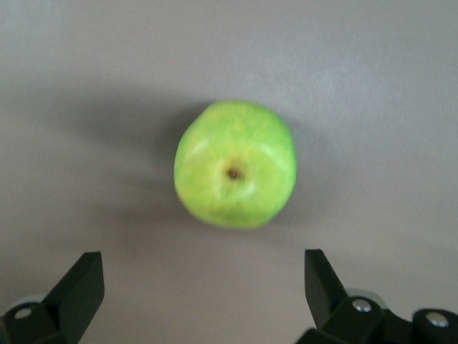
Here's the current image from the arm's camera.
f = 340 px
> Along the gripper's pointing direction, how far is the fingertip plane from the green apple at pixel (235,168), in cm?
3.8 cm
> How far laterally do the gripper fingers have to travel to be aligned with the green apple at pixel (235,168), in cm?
1.6 cm to the right
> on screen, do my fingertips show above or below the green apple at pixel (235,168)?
below
